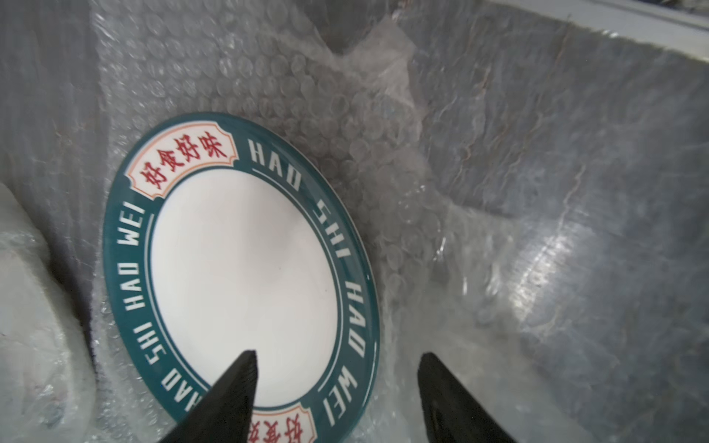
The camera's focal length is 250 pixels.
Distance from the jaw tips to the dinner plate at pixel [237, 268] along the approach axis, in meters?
0.07m
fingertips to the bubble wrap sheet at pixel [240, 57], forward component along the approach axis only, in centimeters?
10cm
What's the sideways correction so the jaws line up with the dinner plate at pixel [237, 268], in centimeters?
7cm left
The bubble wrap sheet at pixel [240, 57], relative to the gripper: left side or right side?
Left
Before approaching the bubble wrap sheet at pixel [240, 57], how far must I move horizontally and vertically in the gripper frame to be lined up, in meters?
0.06m left, 0.10m up
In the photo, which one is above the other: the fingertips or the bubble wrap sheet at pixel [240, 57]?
The bubble wrap sheet at pixel [240, 57]
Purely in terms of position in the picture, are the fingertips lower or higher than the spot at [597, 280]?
Lower
